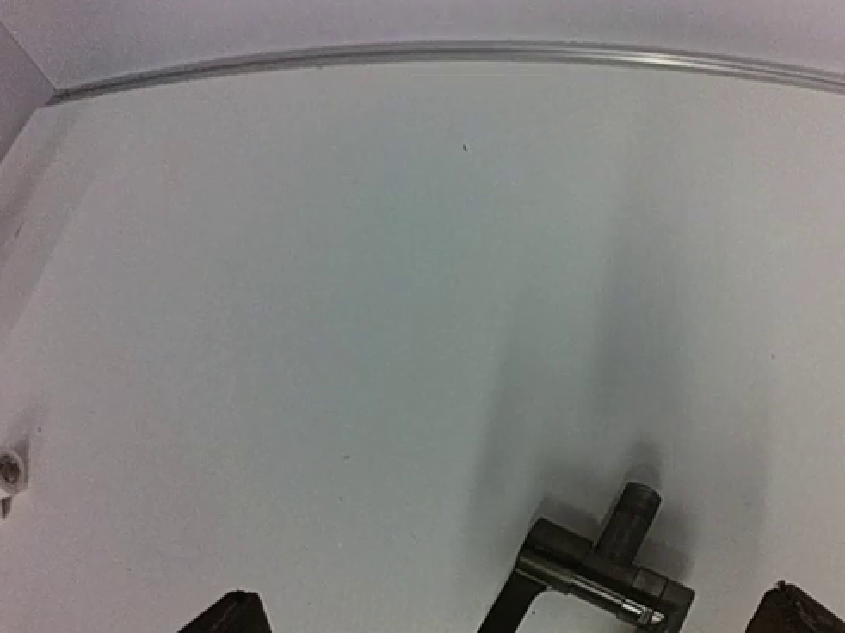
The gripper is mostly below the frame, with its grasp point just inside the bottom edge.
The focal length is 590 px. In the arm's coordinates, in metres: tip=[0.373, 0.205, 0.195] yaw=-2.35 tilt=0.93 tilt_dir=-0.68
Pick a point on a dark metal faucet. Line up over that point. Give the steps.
Dark metal faucet: pixel (558, 559)
Spot straight below the gripper: (567, 613)
Offset right in the picture ≈ -0.003 m
Offset up in the picture ≈ 0.025 m
Picture right, in the arm's axes = (cos(yaw), sin(yaw)) = (cos(-2.35), sin(-2.35)) = (-0.703, -0.711)
Picture up, in the arm's axes = (-sin(yaw), cos(yaw)) = (0.711, -0.703)
Move = offset right × picture right + offset up × picture up = -0.003 × (-0.703, -0.711) + 0.025 × (0.711, -0.703) = (0.020, -0.015) m
New position = tip + move = (0.373, 0.205) + (0.020, -0.015) = (0.393, 0.190) m
Length of the move = √(0.020² + (-0.015)²) = 0.025 m
Lined up before moving (within 0.02 m)? 0.025 ≥ 0.02, so no
